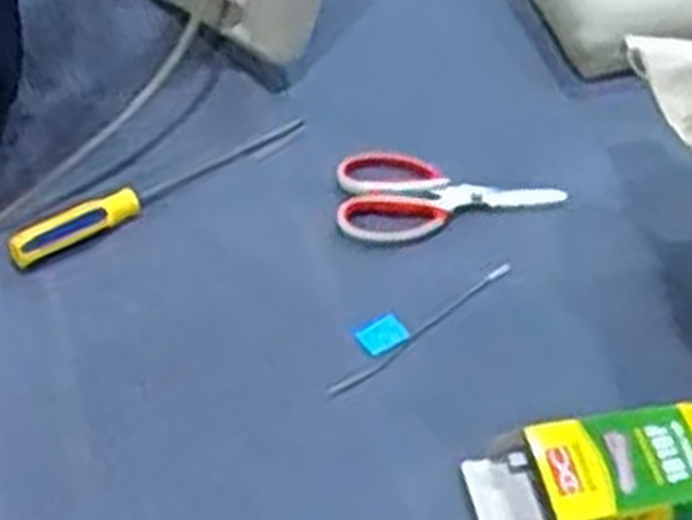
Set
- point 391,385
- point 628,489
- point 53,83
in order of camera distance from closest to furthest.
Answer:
point 628,489
point 391,385
point 53,83

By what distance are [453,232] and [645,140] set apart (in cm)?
21.1

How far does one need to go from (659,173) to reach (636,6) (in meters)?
0.158

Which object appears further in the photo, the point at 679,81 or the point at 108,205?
the point at 108,205

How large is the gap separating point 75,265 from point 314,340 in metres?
0.209

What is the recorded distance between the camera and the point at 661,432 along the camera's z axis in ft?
2.837

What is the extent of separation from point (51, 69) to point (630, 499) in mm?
663

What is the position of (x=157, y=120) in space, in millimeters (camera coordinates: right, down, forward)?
(-170, -126, 1102)

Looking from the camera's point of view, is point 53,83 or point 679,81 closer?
point 679,81

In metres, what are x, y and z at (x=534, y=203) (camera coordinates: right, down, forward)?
(0.156, -0.048, 1.048)

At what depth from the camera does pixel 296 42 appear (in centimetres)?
115.3

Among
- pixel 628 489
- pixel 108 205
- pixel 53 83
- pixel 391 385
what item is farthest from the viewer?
pixel 53 83

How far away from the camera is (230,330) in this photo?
3.177 ft

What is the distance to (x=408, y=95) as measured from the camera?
1.146 metres

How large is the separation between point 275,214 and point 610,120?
1.040 feet

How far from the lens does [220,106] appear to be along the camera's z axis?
44.36 inches

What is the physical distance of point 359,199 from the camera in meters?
1.046

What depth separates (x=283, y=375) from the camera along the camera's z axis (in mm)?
946

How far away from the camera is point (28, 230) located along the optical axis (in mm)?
1009

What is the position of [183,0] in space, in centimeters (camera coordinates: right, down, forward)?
(-16.8, -26.7, 125.6)

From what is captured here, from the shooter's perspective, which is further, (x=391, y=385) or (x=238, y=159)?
(x=238, y=159)

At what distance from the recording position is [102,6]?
4.074 ft

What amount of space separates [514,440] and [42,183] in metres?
0.462
